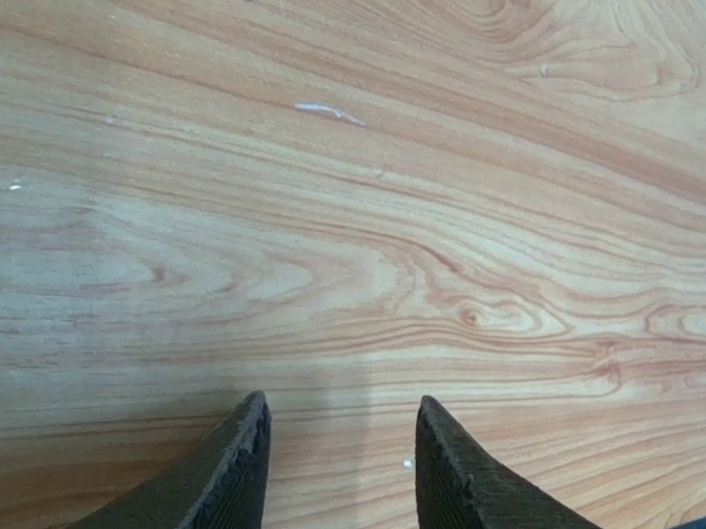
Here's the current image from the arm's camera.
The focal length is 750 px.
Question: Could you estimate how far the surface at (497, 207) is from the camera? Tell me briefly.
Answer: Estimated at 20 cm.

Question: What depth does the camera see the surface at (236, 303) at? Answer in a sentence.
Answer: The depth is 15 cm.

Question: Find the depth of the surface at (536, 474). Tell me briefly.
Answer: Maybe 21 cm.

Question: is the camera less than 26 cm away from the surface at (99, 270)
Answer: yes

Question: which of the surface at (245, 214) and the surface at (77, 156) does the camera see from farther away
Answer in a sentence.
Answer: The more distant is the surface at (245, 214).

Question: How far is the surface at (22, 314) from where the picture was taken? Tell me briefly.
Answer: Looks like 12 cm.

